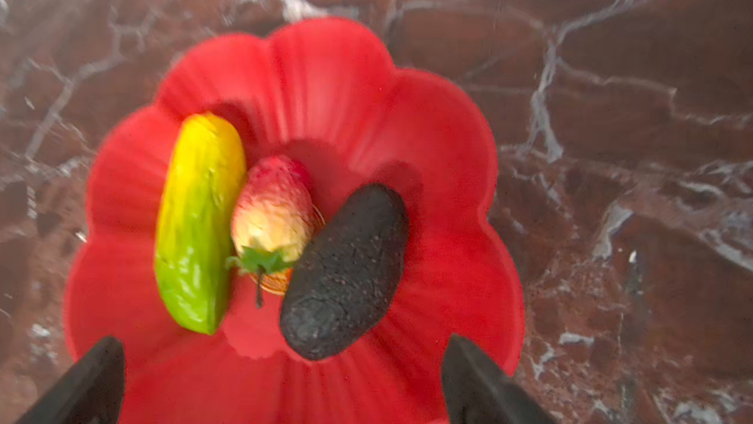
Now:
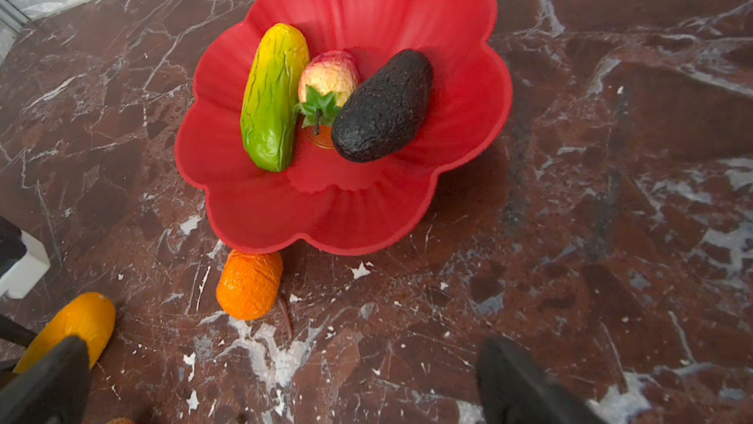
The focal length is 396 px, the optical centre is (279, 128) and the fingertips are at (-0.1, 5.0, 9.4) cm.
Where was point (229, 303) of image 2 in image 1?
out of view
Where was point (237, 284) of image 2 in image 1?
out of view
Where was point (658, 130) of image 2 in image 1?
[679, 325]
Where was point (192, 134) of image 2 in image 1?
[91, 275]
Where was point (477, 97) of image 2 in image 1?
[470, 285]
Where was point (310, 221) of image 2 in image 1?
out of view
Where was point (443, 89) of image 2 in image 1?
[421, 241]
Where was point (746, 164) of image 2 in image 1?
out of view
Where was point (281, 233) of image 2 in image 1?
out of view
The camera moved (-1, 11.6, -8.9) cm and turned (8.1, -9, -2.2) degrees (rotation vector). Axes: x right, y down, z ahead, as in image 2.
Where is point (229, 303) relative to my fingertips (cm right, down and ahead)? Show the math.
In image 1: out of view, so can't triangulate
Depth by eye ≈ 25.4 cm
Right of the camera ≈ -3.2 cm
Down from the camera ≈ 10.5 cm
From the fingertips = (right, down, depth) − fingertips = (-3.2, 10.5, 25.4) − (-0.1, 5.0, 9.4) = (-3.1, 5.5, 16.0) cm
Between the fingers? no
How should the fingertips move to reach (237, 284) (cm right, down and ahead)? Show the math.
In image 1: out of view, so can't triangulate
Depth by eye ≈ 25.0 cm
Right of the camera ≈ -2.6 cm
Down from the camera ≈ 9.2 cm
From the fingertips = (right, down, depth) − fingertips = (-2.6, 9.2, 25.0) − (-0.1, 5.0, 9.4) = (-2.5, 4.2, 15.6) cm
Between the fingers? no
